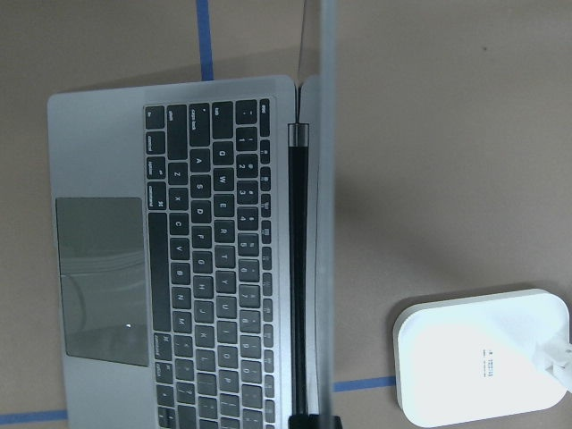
distance between the surface at (12, 381) and the surface at (128, 371): 108 millimeters
true distance the surface at (389, 342) to the surface at (221, 54): 306 millimeters
larger camera distance the surface at (389, 342) or the surface at (264, 137): the surface at (389, 342)
range the surface at (381, 393) to the surface at (264, 137): 273 millimeters
the surface at (128, 371) z-depth: 370 millimeters
viewer distance to the surface at (381, 393): 408 millimeters
depth at the surface at (221, 54): 353 millimeters
